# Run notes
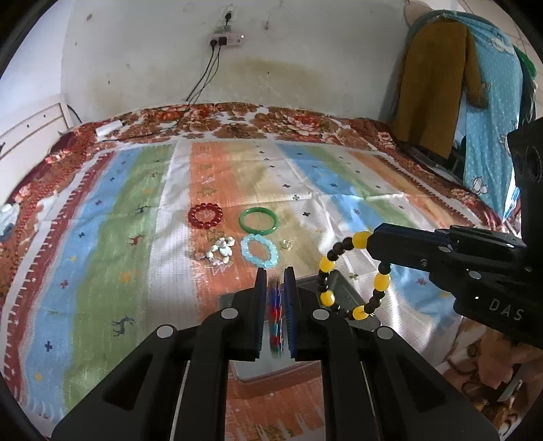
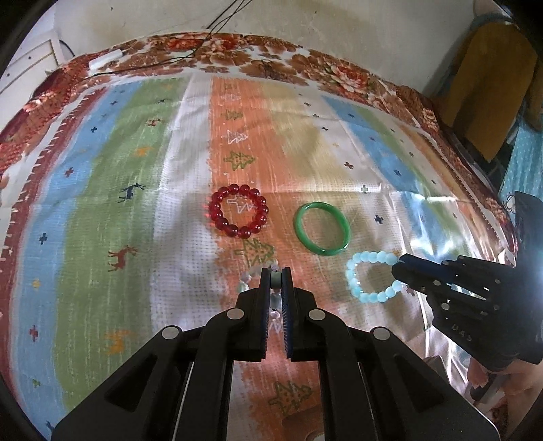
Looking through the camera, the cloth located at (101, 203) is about 18.4 centimeters away.
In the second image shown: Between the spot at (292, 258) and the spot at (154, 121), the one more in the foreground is the spot at (292, 258).
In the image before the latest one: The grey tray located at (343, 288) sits 21.9 centimeters from the camera.
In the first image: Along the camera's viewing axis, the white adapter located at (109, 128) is 67.6 centimeters out.
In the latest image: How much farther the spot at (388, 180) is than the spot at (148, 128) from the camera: 8.2 centimeters.
